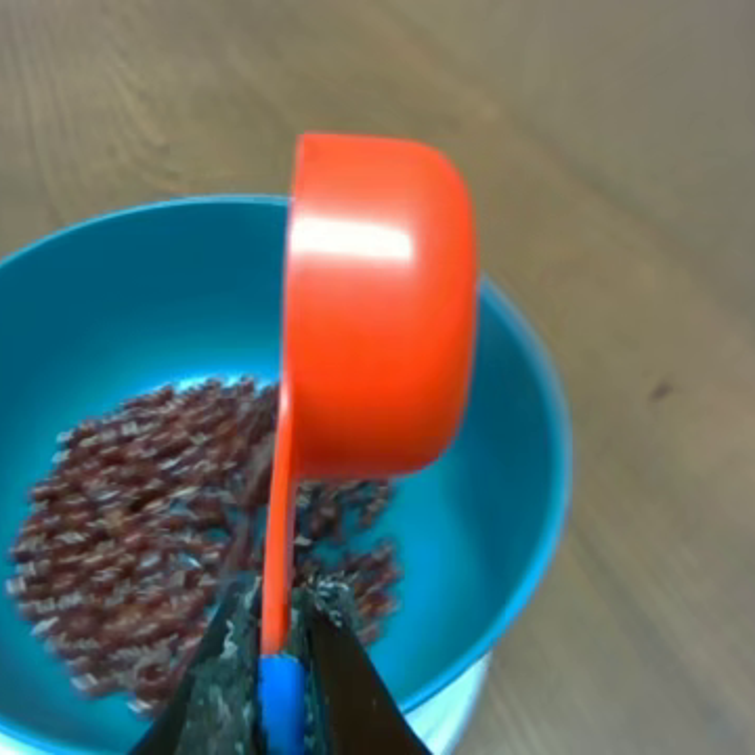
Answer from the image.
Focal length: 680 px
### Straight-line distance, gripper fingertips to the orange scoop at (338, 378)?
The gap is 35 millimeters.

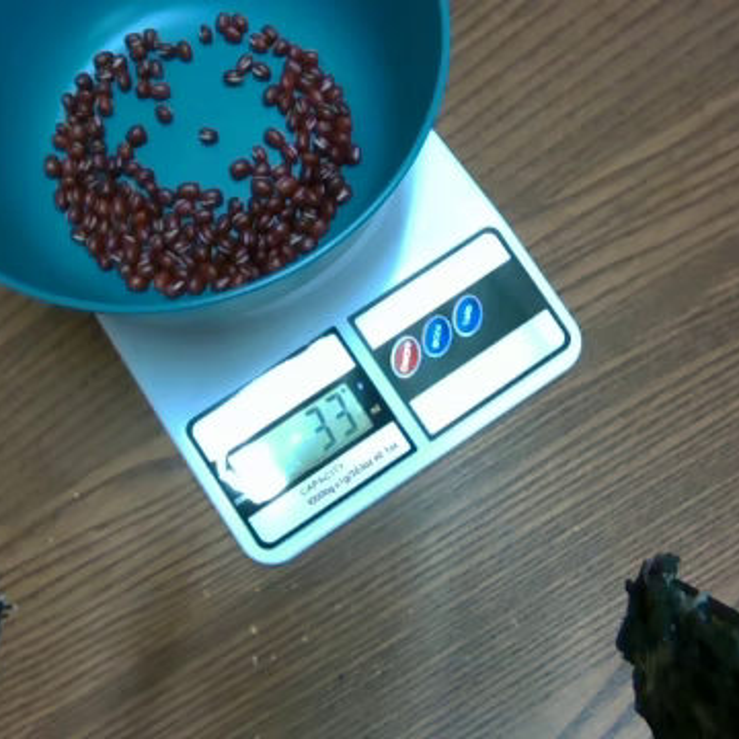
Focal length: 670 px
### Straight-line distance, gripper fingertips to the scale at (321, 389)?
The gap is 157 millimeters.

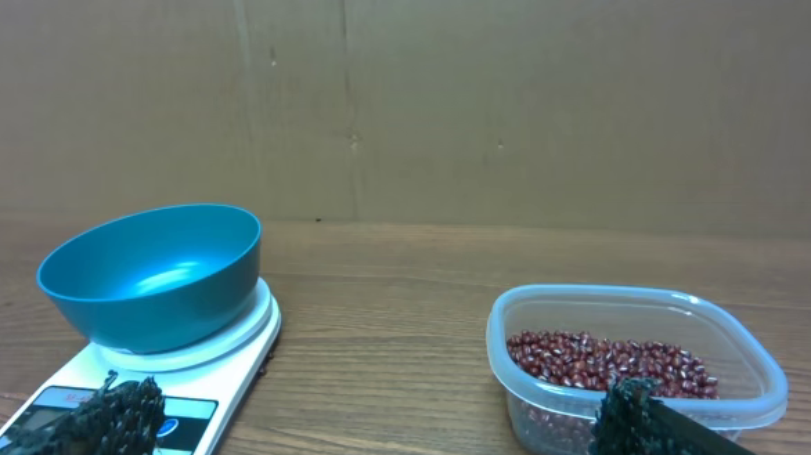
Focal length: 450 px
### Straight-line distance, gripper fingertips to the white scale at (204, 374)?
The gap is 290 millimeters.

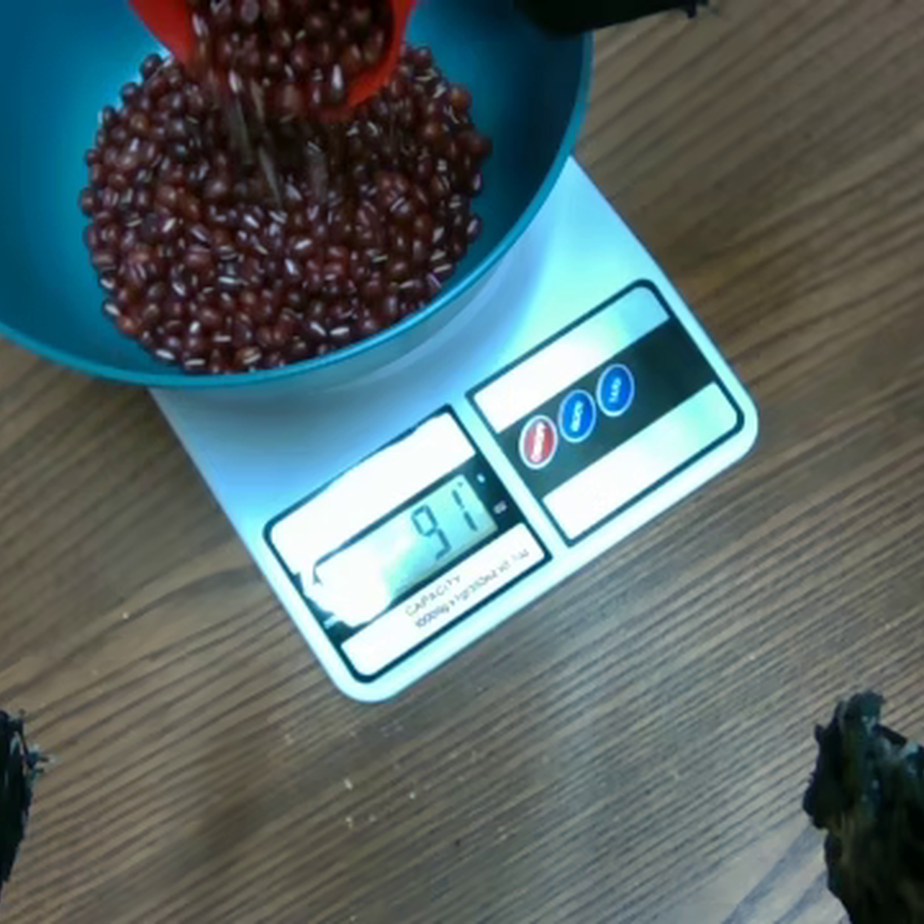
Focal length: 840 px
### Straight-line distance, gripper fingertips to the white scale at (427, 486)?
The gap is 157 millimeters.

